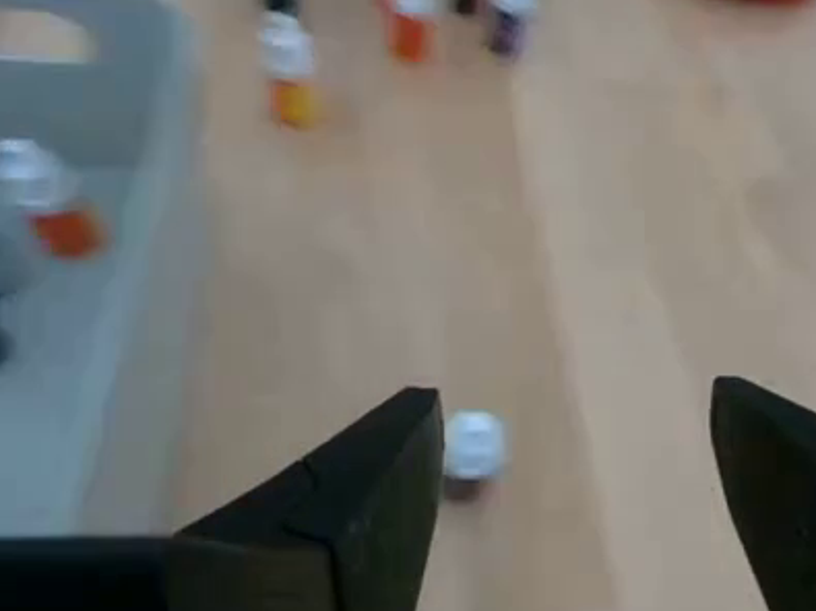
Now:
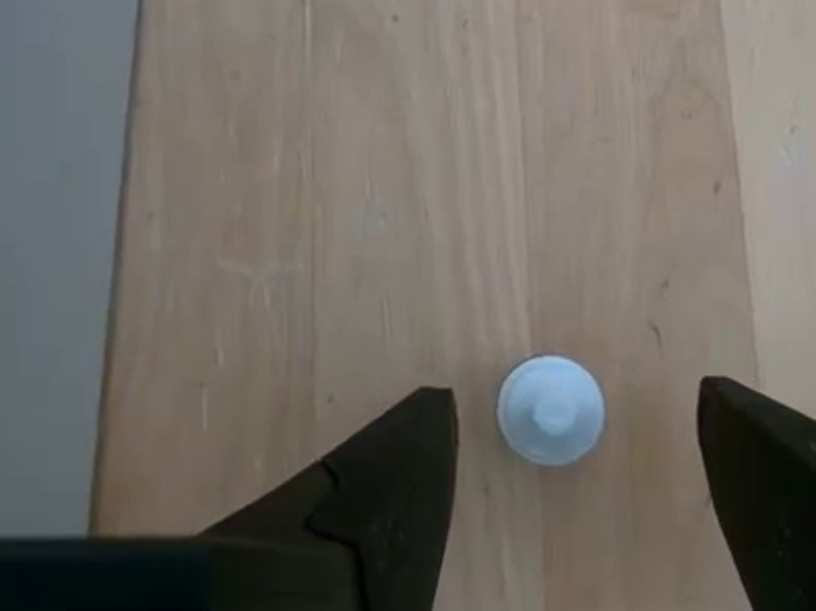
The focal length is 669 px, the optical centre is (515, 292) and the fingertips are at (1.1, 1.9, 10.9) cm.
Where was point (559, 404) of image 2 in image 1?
[486, 438]
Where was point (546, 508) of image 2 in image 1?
[466, 522]
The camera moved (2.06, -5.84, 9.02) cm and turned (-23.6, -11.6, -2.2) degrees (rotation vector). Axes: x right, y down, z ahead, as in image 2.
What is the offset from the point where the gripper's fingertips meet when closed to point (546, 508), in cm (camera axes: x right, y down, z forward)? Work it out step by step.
Match in image 1: (466, 522)
Lens distortion: small
With the camera's turn undone = (466, 522) rotated by (23.6, 11.6, 2.2) degrees = (600, 238)
Disparity in y = 238 - 508 = -270 px
Pixels from centre = 238 - 292 = -54 px
Depth = (focal length * move down - pixels from centre * move ahead) / disparity = (669 * (-5.84) - (-54) * 9.02) / (-270) = (-3906.96 - (-487.08)) / (-270) = -3419.88 / (-270) = 12.7 cm
Right of the camera = (x - centre x) * depth / focal length = (546 - 515) * 12.7 / 669 = 0.6 cm
Down from the camera = (y - centre y) * depth / focal length = (508 - 292) * 12.7 / 669 = 4.1 cm
Offset = (right, down, depth) - fingertips = (0.6, 4.1, 12.7) - (1.1, 1.9, 10.9) = (-0.5, 2.2, 1.8) cm
Between the fingers? no
